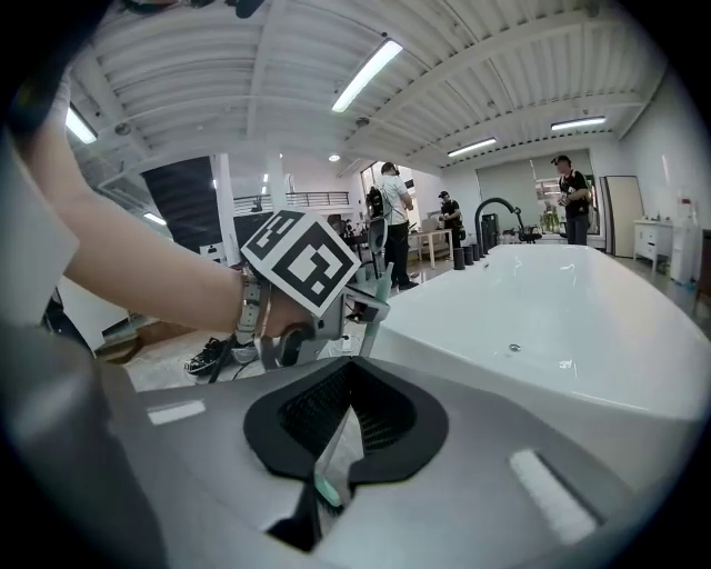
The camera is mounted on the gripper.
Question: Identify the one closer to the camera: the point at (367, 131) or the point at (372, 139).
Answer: the point at (367, 131)

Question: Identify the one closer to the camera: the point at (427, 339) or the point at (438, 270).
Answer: the point at (427, 339)

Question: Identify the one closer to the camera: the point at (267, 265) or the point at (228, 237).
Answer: the point at (267, 265)

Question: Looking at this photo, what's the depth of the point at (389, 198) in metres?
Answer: 1.76 m

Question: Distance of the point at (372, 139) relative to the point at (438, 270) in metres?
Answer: 2.78 m

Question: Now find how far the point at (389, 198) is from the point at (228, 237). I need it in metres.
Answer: 2.39 m

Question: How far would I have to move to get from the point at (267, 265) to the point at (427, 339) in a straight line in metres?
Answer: 0.23 m

